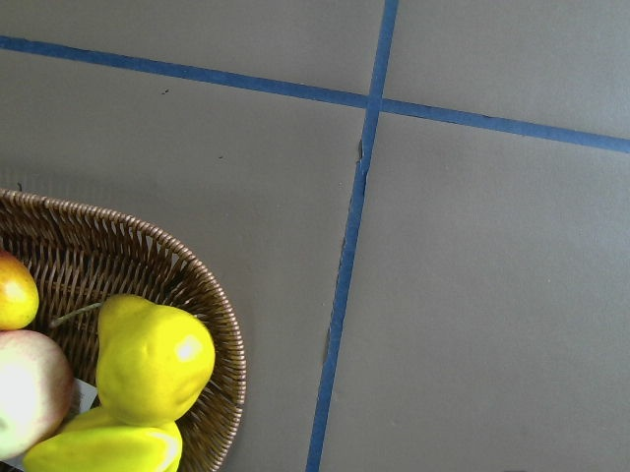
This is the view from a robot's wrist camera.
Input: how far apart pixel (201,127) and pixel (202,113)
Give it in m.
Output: About 0.011 m
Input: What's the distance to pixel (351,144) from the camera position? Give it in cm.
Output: About 35.1 cm
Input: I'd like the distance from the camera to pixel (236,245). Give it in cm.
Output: About 35.2 cm
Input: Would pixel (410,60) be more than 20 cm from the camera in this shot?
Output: Yes
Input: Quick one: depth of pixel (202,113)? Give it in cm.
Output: About 34.9 cm
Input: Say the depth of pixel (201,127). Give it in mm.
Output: About 349 mm
